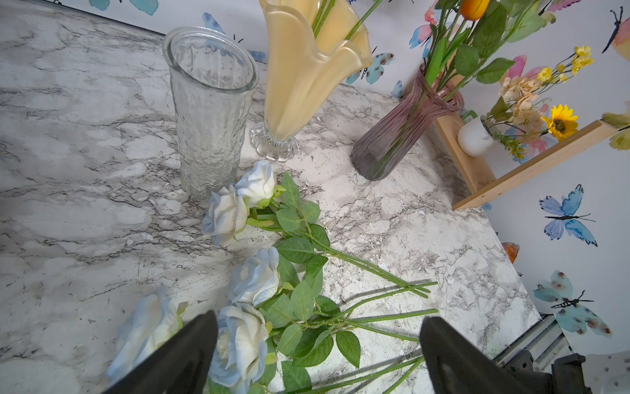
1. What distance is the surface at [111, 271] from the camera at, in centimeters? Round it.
26 cm
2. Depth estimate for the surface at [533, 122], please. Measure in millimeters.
524 mm
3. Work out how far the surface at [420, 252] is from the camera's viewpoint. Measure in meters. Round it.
0.49 m
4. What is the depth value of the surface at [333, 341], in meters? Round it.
0.31 m
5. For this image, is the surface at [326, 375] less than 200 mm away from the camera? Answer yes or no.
no
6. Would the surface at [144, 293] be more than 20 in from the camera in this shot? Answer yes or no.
no
